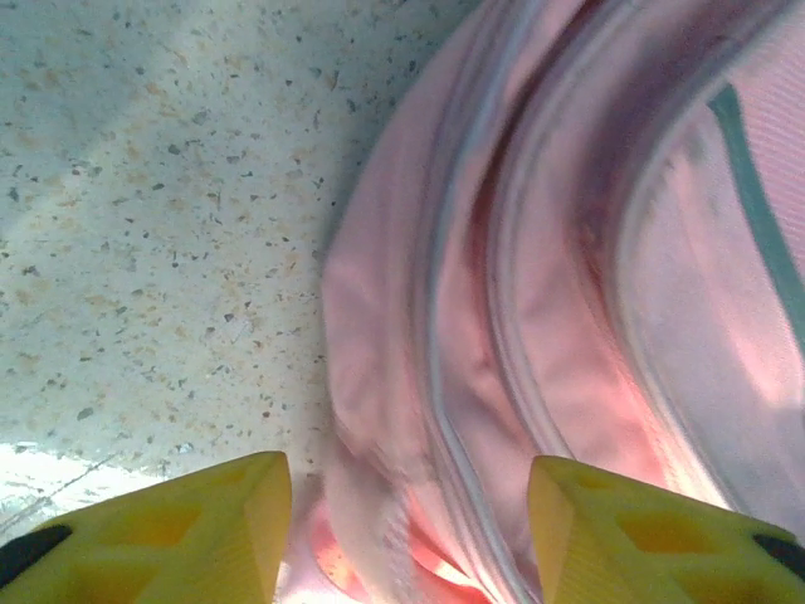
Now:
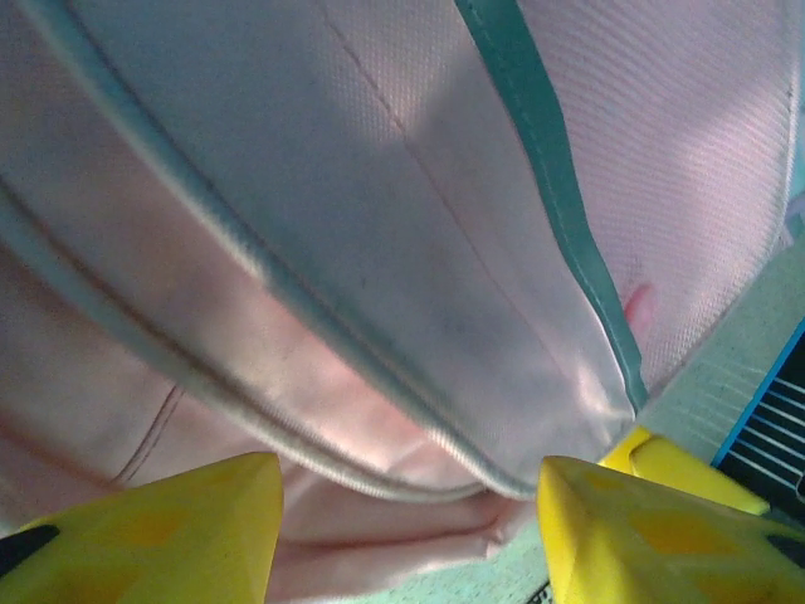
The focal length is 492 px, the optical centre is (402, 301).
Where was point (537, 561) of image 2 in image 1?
out of view
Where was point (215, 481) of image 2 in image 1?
on the gripper
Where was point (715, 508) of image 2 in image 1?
on the gripper
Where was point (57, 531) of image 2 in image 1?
on the gripper
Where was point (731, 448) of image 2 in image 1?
out of view
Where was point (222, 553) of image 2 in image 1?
on the gripper
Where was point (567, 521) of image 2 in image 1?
on the gripper
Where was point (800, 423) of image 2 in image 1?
out of view
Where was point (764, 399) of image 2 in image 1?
out of view
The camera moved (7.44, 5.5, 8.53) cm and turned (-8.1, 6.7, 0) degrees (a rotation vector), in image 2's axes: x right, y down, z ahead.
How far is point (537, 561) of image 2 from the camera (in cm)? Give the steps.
In image 1: out of view, so can't triangulate
Depth by eye ≈ 39.1 cm
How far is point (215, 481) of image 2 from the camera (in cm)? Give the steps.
In image 1: it moves with the camera, so can't triangulate
Depth by eye ≈ 7.8 cm
